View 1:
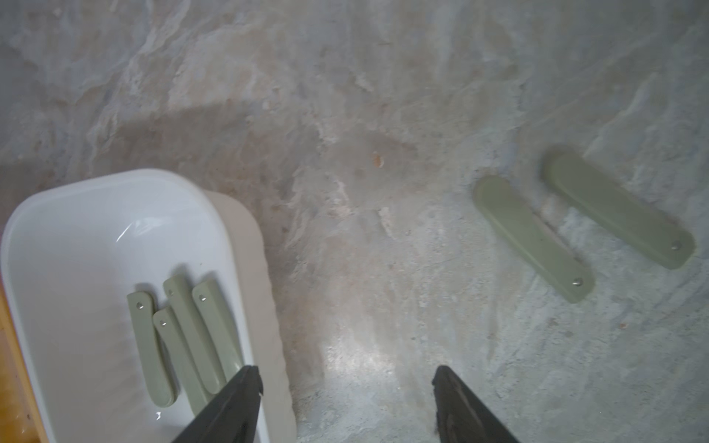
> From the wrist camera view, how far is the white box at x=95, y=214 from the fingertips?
21.9 cm
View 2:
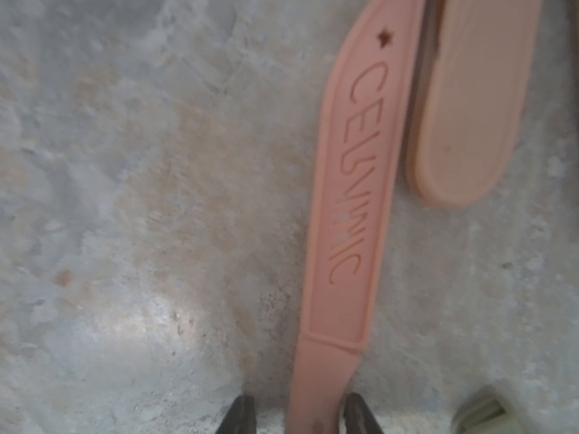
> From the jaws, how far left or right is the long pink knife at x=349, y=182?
1.2 cm to the right
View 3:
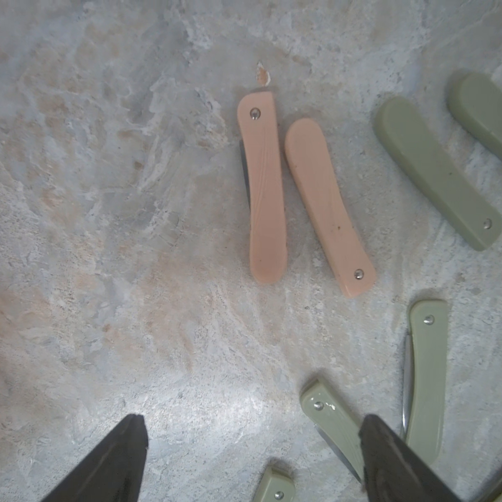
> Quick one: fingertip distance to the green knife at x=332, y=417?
10.1 cm
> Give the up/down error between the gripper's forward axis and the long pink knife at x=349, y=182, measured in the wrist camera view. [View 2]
6.5 cm up
